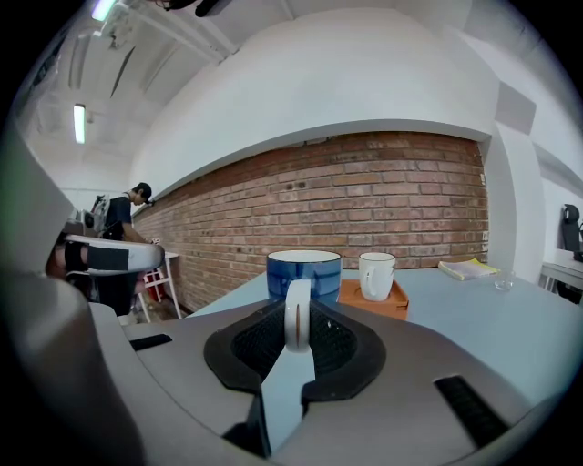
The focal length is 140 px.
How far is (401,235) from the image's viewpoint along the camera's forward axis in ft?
1.777

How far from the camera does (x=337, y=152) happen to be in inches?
24.27

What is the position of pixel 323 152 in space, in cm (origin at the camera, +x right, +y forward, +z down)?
(14.4, 64.0, -41.0)

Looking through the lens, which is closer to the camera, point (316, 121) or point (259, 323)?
point (259, 323)

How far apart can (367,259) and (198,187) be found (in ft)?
4.302

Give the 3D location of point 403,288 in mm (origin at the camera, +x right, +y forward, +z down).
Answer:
(372, 386, 194)

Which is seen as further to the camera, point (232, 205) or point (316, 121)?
point (232, 205)

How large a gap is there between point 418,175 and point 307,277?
2.447 ft

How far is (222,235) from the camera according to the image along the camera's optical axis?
919 millimetres

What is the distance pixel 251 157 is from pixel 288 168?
284 millimetres

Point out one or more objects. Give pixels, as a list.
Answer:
- yellowish book [469,268]

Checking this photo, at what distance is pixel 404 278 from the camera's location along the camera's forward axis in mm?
457

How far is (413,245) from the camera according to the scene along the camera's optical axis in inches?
20.61

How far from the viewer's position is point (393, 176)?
535 millimetres

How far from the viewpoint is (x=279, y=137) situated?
0.587 m

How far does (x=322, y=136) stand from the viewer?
1.928 ft

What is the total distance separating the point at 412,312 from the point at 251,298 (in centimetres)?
47.7

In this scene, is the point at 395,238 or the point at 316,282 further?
the point at 395,238
